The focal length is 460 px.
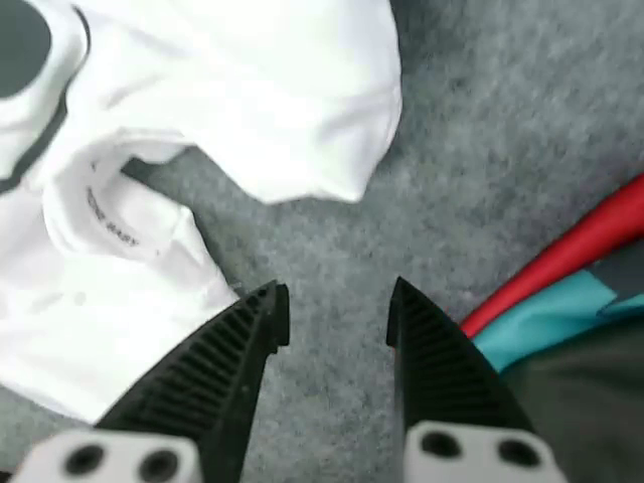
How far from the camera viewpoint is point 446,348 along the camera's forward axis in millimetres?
102

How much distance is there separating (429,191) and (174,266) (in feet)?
0.34

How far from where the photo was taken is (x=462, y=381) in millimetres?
92

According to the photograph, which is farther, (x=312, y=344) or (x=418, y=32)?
(x=312, y=344)

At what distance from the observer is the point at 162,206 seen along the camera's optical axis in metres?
0.18

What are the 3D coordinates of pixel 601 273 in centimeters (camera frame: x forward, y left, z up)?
(15.7, -9.8, -1.3)

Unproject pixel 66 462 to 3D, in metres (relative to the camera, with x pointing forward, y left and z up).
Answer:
(0.071, 0.039, -0.036)

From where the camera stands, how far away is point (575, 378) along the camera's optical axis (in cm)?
16.0

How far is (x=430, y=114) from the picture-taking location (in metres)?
0.16

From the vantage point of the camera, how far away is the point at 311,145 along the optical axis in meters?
0.15

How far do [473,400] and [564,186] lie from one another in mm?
110

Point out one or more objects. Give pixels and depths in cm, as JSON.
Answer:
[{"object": "small printed label", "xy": [104, 216], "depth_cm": 17.8}]

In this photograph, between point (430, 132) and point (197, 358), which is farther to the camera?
point (430, 132)

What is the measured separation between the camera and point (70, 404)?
21.3 cm

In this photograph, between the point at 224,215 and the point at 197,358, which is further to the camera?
the point at 224,215

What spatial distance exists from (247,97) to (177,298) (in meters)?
0.09

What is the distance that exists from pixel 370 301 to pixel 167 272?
0.09m

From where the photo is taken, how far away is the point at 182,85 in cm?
15.5
